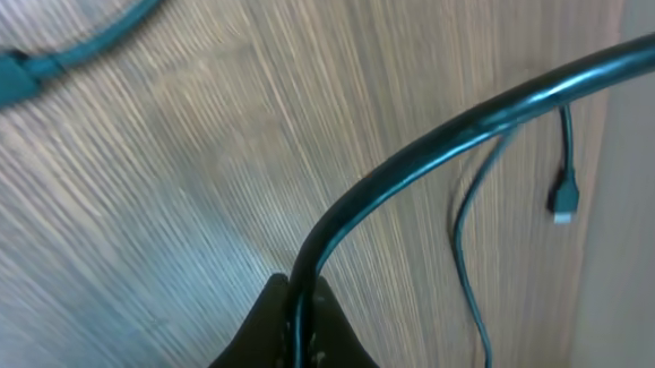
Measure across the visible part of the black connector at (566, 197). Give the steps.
True size ~ 2.5 cm
Endpoints: (549, 197), (578, 197)
Size in the image = 578 - 549 = 29 px
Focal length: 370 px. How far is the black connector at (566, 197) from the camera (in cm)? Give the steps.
Depth = focal length * true size / size in the image = 370 * 2.5 / 29 = 31.9 cm
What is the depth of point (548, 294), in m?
0.398
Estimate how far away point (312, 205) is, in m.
0.195
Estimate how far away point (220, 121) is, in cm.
15.5
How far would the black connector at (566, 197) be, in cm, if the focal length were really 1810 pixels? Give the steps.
Depth = focal length * true size / size in the image = 1810 * 2.5 / 29 = 156.0 cm
